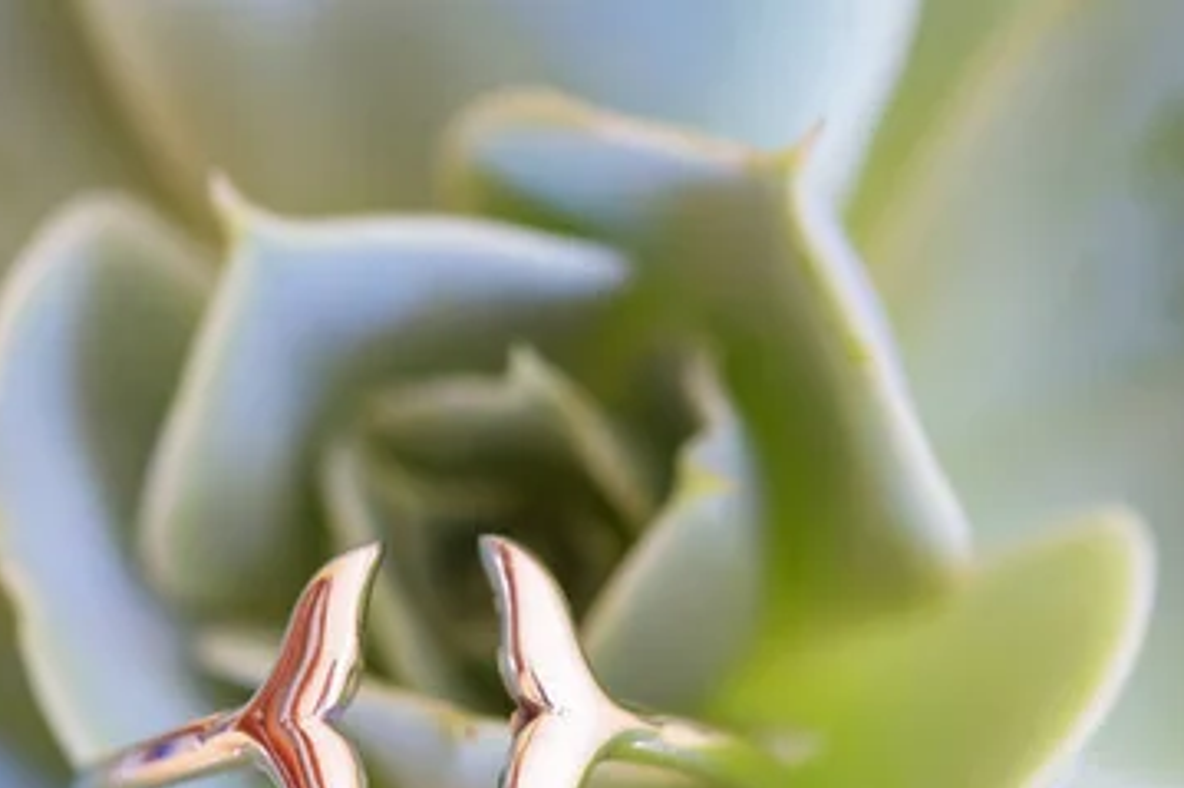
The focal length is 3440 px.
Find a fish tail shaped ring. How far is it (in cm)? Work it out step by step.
Pixel: (334, 766)
Opposite edges: (84, 773), (737, 740)
Size in pixels = √((737 − 84)² + (773 − 740)²) = 654 px
True size ≈ 1.8 cm
Distance = focal length × true size / size in pixels = 3440 × 1.8 / 654 = 9.5 cm
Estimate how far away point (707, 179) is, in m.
0.10
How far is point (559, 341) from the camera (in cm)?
11.3
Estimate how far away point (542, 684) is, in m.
0.09
